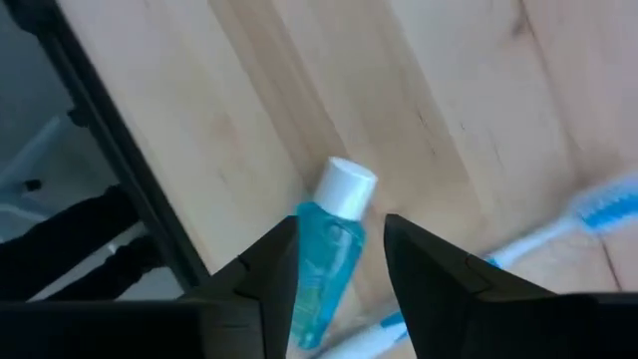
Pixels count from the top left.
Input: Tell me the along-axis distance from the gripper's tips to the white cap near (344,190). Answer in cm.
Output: 2.6cm.
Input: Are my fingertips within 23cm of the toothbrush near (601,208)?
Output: Yes.
